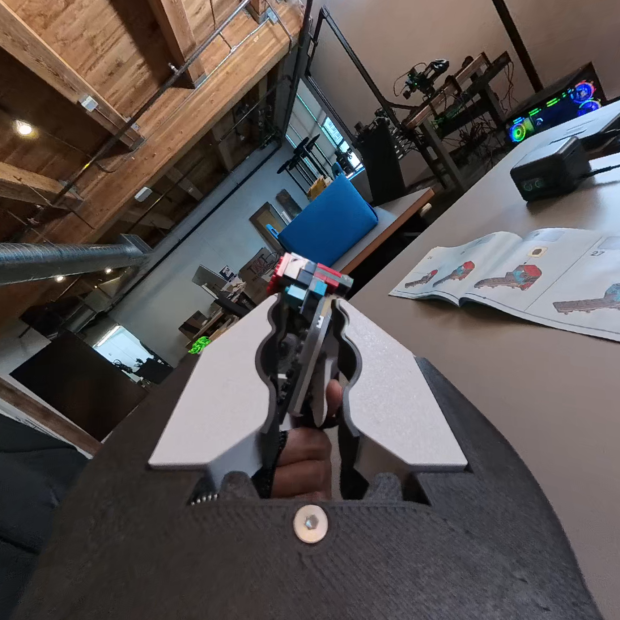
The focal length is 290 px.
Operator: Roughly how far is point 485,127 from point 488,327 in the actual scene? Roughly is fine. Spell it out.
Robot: three hundred sixteen centimetres
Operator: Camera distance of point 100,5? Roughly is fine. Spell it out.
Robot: two hundred seventy-five centimetres
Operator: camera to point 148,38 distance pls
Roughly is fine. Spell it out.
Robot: three hundred forty-one centimetres
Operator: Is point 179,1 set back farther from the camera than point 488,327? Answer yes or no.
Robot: yes
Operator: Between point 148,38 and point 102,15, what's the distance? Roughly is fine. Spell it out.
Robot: sixty-five centimetres
